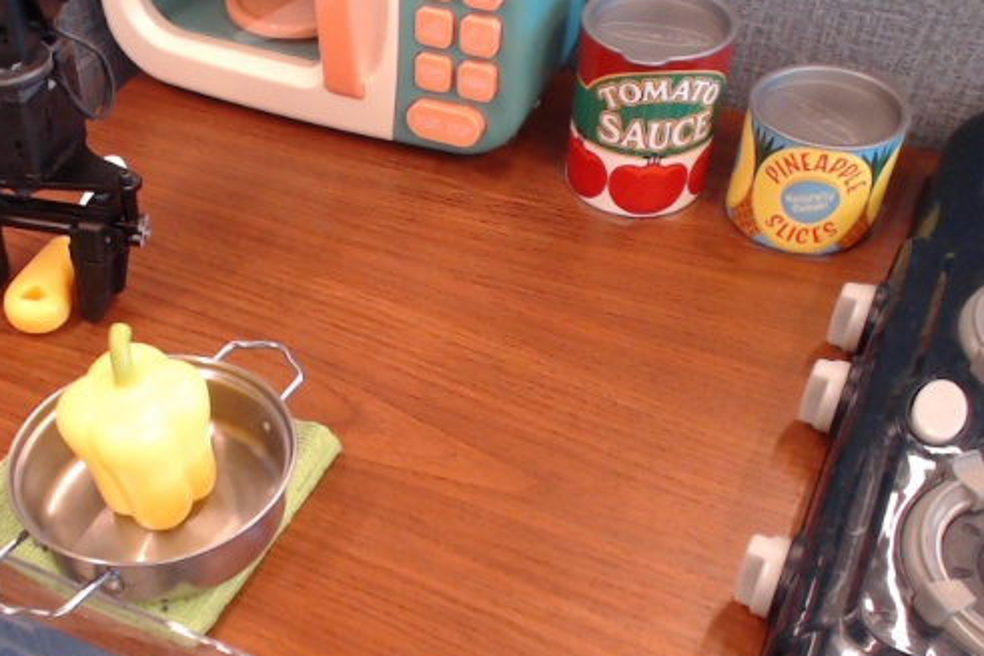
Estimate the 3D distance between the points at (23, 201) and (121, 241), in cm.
4.6
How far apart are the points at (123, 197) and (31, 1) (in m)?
0.080
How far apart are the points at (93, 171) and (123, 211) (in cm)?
2.0
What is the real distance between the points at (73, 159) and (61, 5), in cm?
6.0
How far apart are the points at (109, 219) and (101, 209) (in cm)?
0.5
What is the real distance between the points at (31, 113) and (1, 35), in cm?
3.2
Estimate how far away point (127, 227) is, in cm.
49.2
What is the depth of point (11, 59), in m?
0.450
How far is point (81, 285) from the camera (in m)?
0.507
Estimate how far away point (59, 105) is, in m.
0.486
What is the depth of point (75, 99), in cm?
49.9
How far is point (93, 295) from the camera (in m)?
0.509
